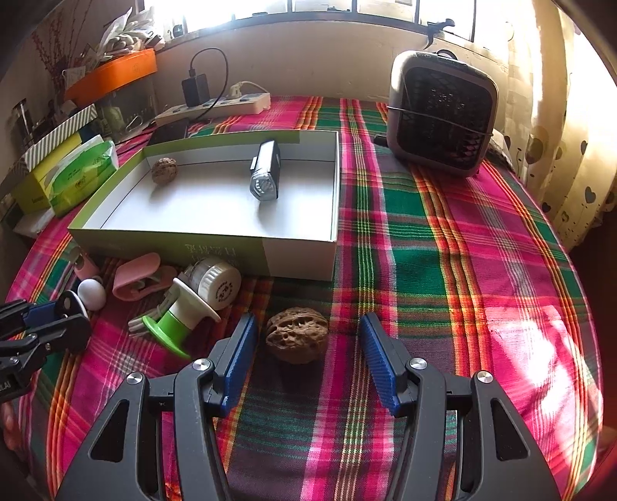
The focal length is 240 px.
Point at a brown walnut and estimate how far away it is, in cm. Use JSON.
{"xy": [296, 333], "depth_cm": 10.0}
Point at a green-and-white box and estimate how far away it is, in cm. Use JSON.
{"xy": [206, 212], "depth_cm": 18.5}
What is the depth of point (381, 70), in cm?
38.2
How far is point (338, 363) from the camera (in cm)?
11.2
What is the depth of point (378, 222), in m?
0.176
